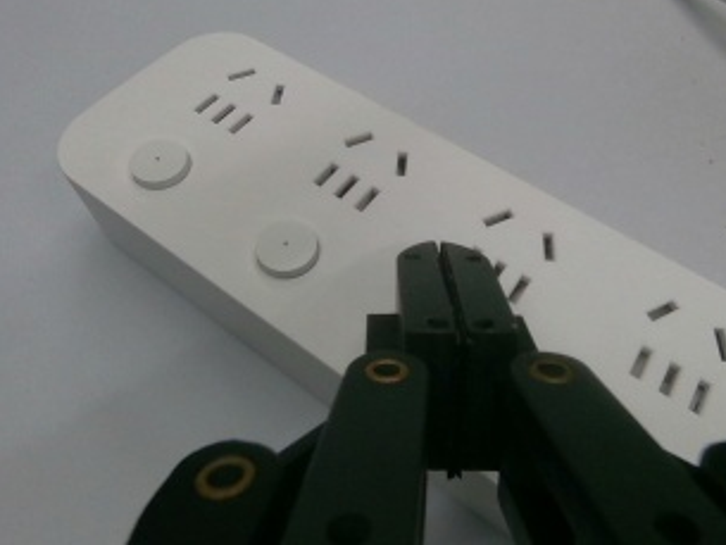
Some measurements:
If a marble started at the power strip and rolled straight toward the right edge of the photo, would it cross the photo's centre line?
Answer: yes
Does dragging the round button seen at <160, 160> rightward take it away from the middle of the image?
Answer: no
Pushing it away from the image centre, which direction does the power strip go: right or left?
Answer: left
If you faced the camera, which of your ears, left or right, would be nearer to the round button seen at <160, 160>?
Answer: right
